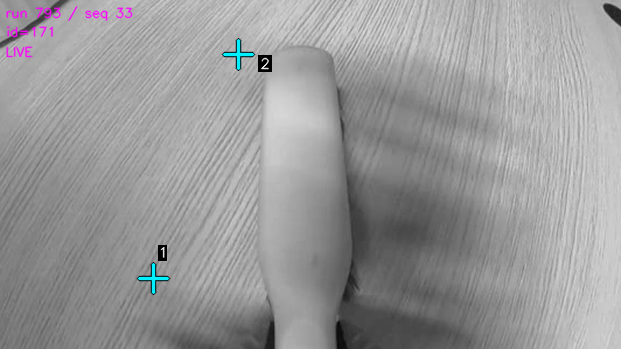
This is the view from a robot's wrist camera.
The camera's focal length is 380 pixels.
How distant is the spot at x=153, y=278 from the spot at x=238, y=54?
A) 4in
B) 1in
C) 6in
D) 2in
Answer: C)
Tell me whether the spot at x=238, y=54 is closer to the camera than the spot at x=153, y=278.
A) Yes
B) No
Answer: B)
